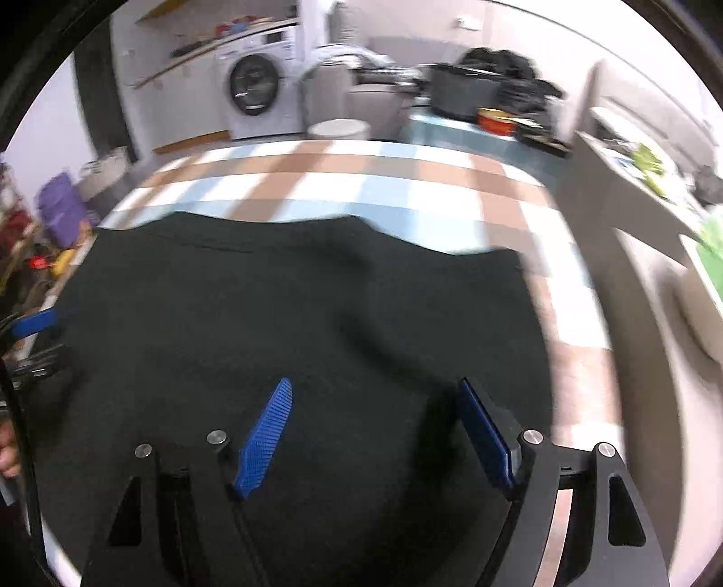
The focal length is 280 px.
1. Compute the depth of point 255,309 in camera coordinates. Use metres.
I'd estimate 0.181 metres.
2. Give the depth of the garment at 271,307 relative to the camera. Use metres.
I'd say 0.182 metres.
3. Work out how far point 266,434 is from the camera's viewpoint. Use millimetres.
About 85 millimetres.
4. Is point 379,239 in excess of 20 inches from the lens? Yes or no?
No.
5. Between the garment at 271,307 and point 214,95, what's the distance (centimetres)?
Roughly 291.6 centimetres.
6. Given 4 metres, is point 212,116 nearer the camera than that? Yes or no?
Yes.
